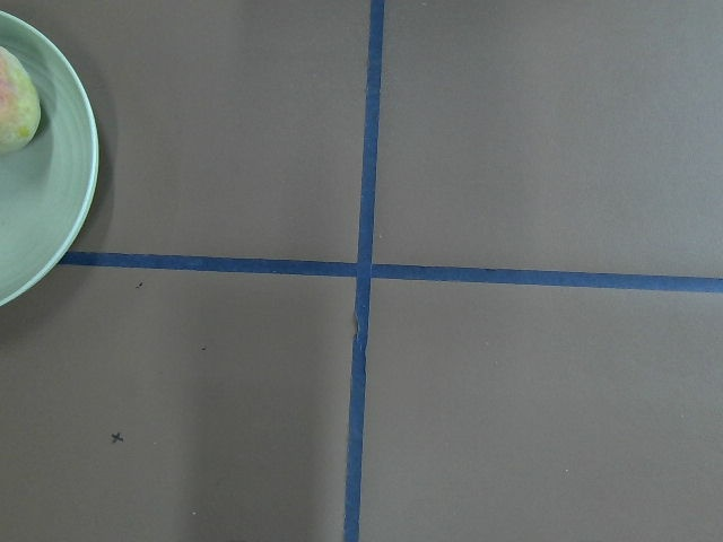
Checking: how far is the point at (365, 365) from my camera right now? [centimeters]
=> The depth is 36.6 centimetres.
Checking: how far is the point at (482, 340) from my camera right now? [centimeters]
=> The depth is 36.6 centimetres.
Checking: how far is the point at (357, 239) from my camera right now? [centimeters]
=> The depth is 37.4 centimetres.
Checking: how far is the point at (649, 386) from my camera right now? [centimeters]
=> The depth is 36.1 centimetres.
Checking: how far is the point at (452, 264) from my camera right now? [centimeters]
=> The depth is 37.1 centimetres.
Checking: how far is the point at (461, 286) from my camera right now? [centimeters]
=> The depth is 36.9 centimetres.
